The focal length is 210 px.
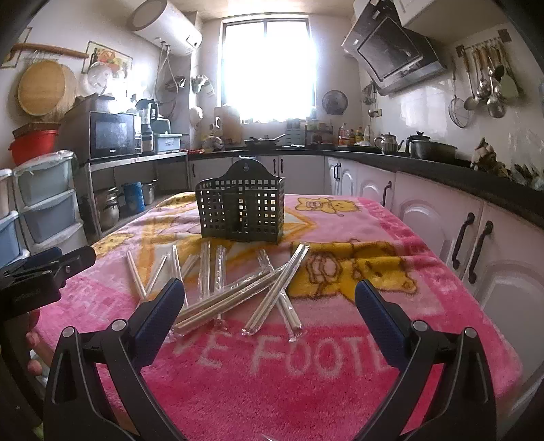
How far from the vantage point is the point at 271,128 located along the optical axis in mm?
2213

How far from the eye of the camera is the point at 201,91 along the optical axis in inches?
79.70

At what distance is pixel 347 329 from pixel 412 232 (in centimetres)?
35.0

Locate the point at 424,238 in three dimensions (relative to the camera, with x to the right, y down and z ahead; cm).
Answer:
(40.1, 4.7, 44.1)

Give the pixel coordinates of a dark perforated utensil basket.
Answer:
(241, 210)

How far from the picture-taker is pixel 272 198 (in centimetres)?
38.1

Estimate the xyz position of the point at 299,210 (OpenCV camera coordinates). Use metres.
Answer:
(0.080, -0.029, 0.610)

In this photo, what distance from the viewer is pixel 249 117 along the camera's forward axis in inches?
88.17

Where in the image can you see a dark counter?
(481,182)

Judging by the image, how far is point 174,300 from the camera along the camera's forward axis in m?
0.093

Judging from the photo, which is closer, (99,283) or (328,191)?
(99,283)

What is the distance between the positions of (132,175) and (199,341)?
70.18 inches

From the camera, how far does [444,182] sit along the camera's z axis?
353 millimetres

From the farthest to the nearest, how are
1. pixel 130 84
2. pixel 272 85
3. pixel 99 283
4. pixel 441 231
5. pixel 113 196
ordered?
pixel 272 85, pixel 130 84, pixel 113 196, pixel 441 231, pixel 99 283

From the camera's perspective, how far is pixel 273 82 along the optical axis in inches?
82.94

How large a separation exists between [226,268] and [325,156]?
164.7 centimetres

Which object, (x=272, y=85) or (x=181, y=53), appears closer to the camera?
(x=181, y=53)

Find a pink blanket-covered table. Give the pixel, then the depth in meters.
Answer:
(306, 374), 0.147 meters

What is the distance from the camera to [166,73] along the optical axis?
155.6 centimetres

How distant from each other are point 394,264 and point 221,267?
0.939 feet
